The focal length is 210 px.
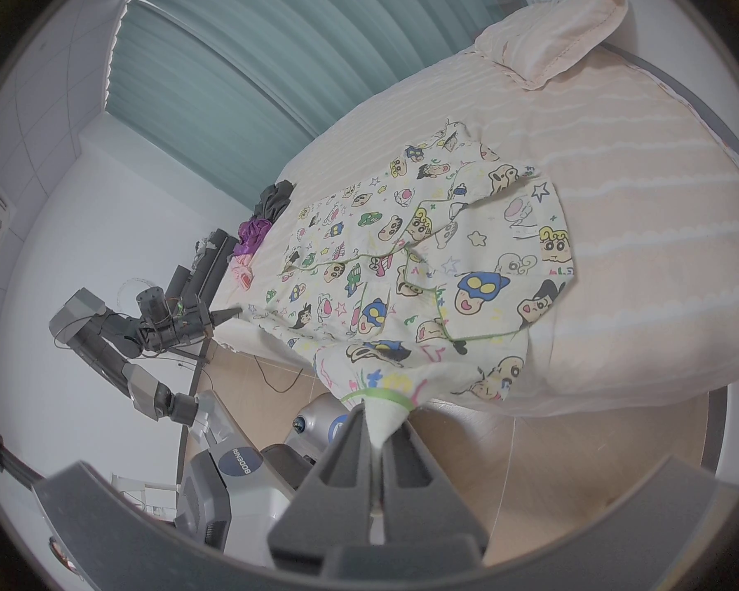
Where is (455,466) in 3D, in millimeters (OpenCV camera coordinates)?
(233, 464, 460)

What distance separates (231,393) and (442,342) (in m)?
1.88

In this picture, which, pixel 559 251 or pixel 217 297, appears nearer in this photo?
pixel 559 251

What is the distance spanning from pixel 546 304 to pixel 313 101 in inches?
76.87

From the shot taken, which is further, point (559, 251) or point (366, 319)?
point (366, 319)

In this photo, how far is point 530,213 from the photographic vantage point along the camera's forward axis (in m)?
0.20

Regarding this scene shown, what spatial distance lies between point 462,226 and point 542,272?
11.1 cm

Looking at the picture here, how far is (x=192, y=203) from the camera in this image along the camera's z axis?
2020mm

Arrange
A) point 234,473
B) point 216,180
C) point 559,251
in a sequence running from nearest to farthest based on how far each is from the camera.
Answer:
1. point 559,251
2. point 234,473
3. point 216,180

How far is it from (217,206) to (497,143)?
3.04 metres

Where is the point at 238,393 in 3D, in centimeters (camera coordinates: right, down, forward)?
(-99.2, 73.9, 136.8)

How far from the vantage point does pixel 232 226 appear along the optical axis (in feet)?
7.99

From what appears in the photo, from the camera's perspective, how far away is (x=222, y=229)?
236.3cm

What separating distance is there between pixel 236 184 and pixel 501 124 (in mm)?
2747

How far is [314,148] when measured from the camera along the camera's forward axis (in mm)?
1138

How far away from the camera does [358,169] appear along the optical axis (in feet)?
1.80

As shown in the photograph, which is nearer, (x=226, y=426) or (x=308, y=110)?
(x=226, y=426)

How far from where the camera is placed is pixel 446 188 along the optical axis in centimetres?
29.8

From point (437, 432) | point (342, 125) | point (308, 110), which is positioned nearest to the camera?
point (437, 432)

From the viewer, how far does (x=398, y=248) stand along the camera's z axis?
29.7 cm

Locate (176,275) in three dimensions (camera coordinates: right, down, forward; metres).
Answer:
(-2.205, -0.229, 1.908)

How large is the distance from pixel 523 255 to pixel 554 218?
0.06 meters

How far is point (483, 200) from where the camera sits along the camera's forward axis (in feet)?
0.81
